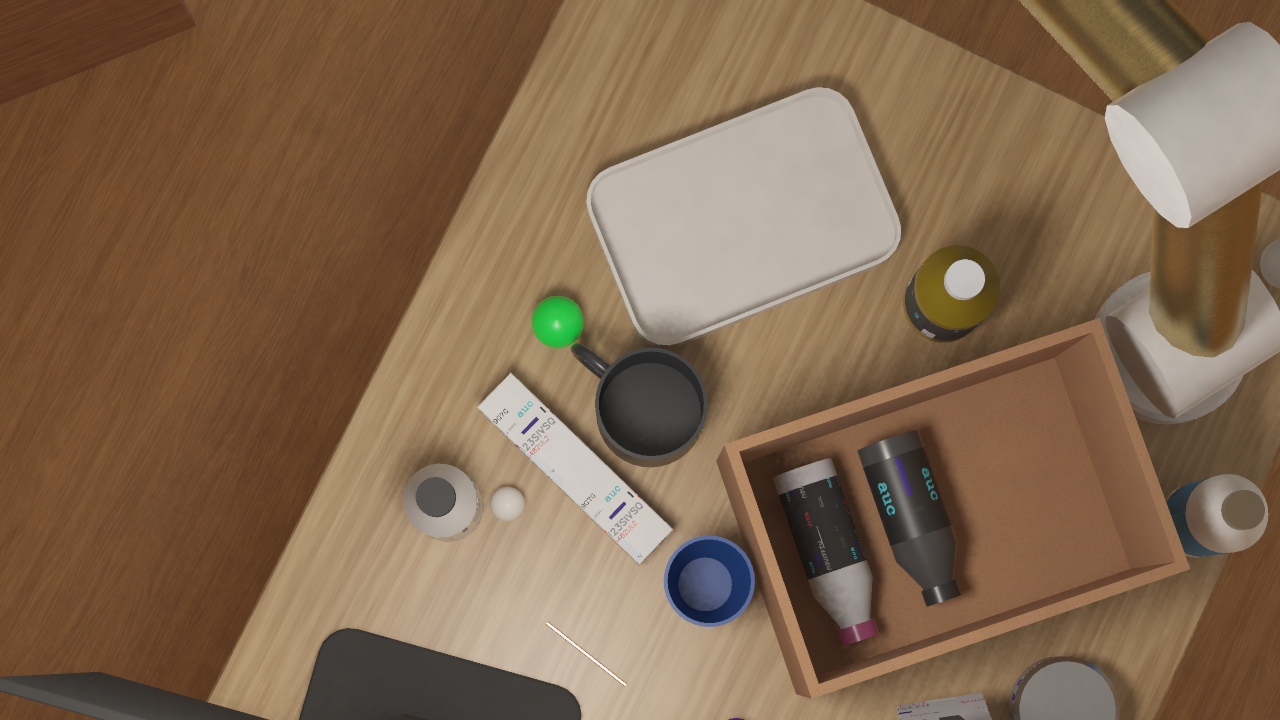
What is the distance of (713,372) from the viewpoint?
2.03 metres

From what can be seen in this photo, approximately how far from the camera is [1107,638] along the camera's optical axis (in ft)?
6.58

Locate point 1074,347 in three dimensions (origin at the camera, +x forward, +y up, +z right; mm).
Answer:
(1941, 10, 343)

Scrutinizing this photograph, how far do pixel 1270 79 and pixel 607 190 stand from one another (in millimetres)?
641

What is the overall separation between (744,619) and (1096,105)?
38.40 inches

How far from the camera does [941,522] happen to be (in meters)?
1.97

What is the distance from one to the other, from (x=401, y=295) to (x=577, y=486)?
0.78 meters

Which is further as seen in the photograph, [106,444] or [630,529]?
[106,444]

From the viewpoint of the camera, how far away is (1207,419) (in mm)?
2025

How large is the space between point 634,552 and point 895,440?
22.7 cm

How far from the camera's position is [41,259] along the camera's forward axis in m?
2.71

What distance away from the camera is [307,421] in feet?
8.82

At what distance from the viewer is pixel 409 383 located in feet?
6.64

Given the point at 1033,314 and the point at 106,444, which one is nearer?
the point at 1033,314

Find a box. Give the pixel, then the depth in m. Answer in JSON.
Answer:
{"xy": [575, 469], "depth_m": 1.977}

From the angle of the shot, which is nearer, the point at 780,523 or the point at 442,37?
the point at 780,523

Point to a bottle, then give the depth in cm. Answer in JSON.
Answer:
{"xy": [913, 513], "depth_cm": 196.0}

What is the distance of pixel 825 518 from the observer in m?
1.96

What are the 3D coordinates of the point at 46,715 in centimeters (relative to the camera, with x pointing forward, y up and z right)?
(264.9, -38.3, -63.9)
